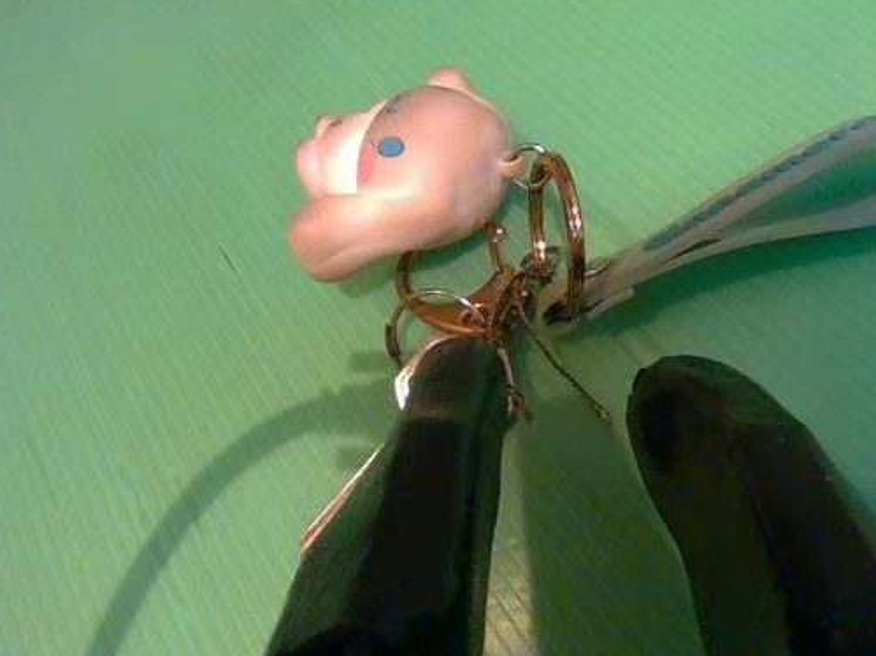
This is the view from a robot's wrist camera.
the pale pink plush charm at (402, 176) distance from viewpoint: 11.4 cm
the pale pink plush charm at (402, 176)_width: 2.4 cm
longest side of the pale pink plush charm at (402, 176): 3.9 cm
